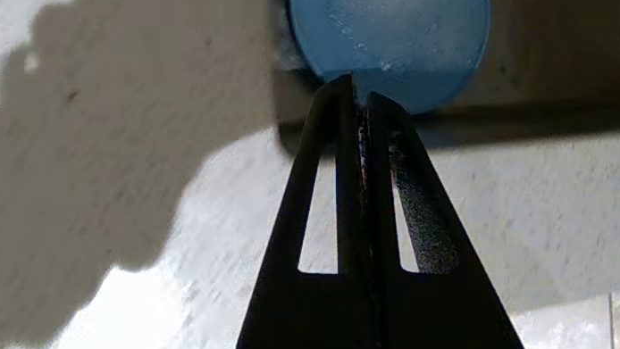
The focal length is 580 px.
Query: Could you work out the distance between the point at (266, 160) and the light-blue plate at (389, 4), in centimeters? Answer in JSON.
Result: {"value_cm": 29.9}
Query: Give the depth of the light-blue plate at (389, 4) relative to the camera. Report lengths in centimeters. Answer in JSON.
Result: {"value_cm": 53.1}
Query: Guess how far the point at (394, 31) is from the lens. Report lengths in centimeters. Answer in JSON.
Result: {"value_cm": 53.3}
